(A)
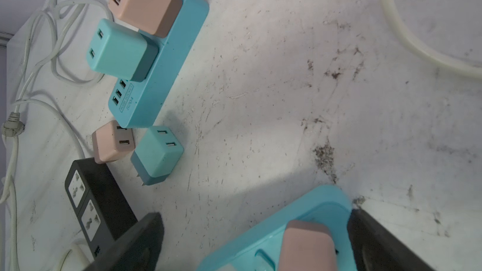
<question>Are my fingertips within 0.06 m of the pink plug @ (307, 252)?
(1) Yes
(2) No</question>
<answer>1</answer>
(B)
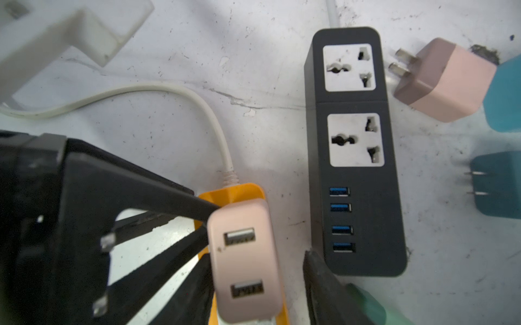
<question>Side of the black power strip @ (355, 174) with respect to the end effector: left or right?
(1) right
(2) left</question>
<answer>1</answer>
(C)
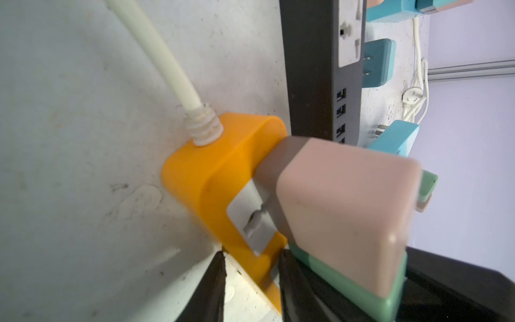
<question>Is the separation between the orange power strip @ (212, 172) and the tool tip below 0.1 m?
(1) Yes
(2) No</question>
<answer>1</answer>
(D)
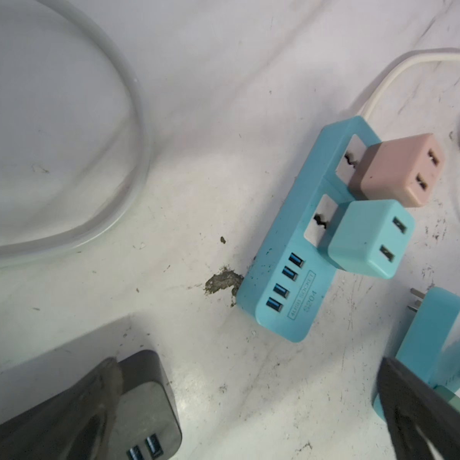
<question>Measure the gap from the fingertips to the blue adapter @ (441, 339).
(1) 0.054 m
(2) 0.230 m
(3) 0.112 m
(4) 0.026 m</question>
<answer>2</answer>
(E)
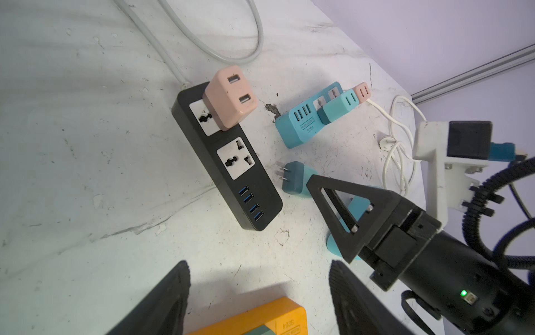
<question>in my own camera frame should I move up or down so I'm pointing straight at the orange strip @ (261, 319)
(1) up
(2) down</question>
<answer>2</answer>
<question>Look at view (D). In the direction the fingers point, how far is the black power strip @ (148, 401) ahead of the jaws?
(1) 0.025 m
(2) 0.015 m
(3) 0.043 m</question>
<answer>1</answer>
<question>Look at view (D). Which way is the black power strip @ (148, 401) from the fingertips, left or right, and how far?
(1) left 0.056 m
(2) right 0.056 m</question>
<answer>1</answer>
